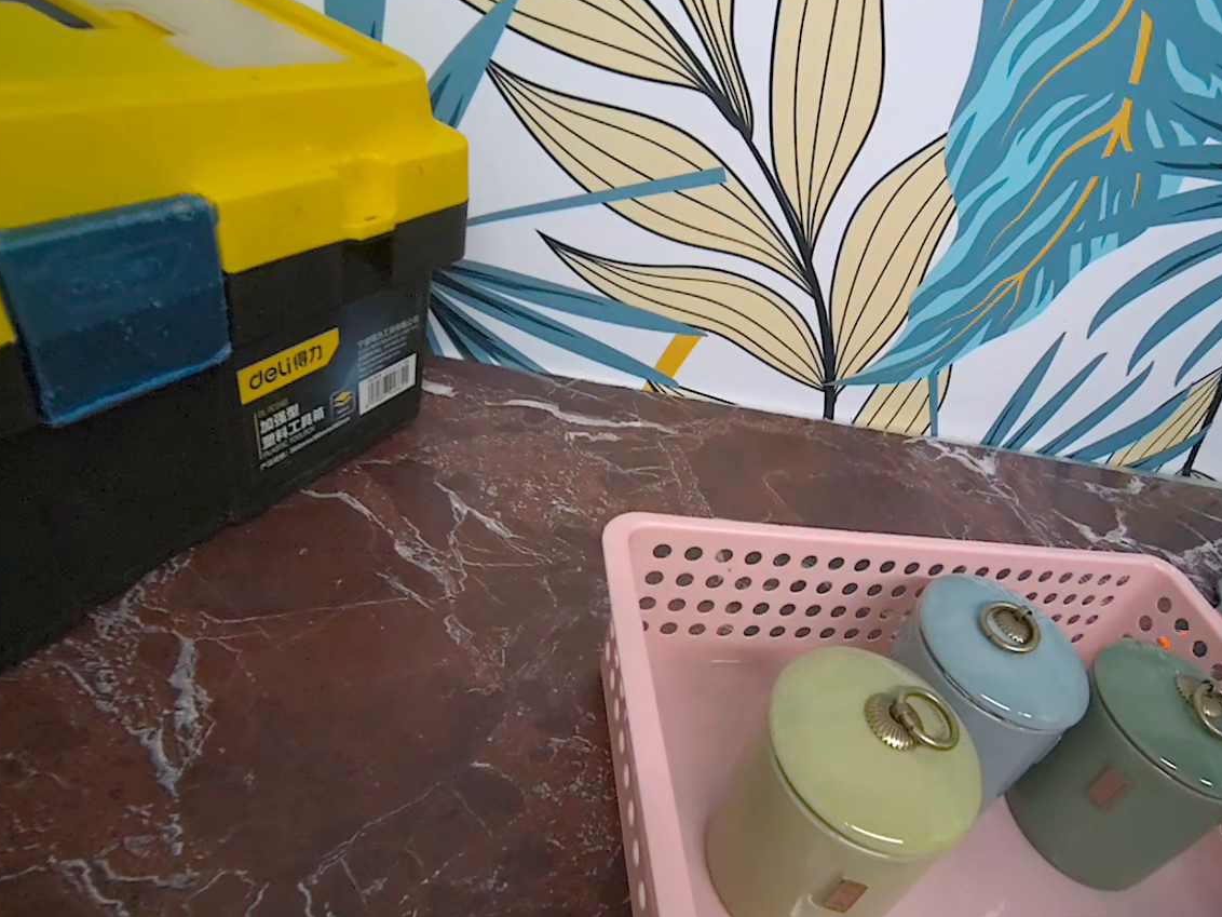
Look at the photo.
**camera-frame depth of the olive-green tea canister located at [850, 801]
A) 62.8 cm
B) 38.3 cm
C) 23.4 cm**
C

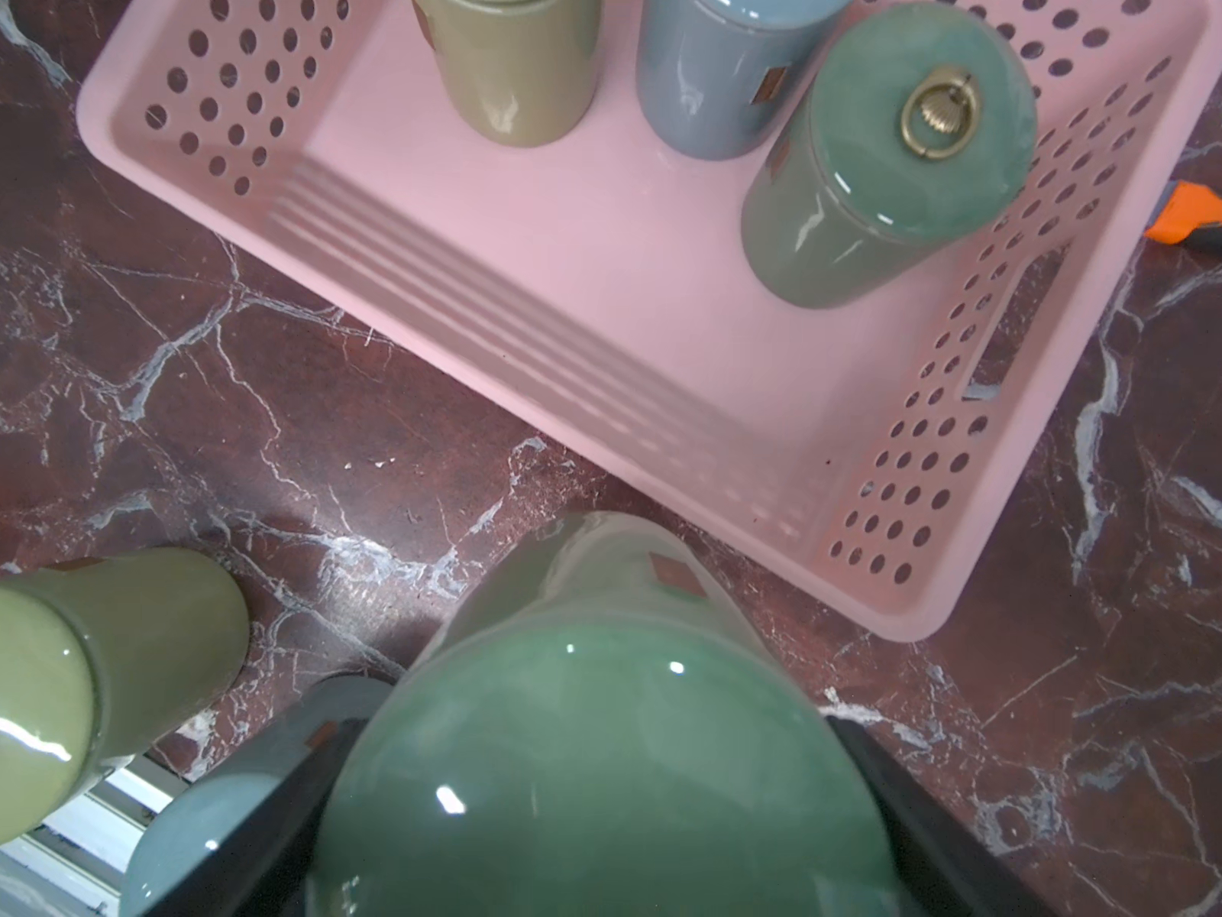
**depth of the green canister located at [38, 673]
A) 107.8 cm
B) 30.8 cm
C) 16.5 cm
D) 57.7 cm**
C

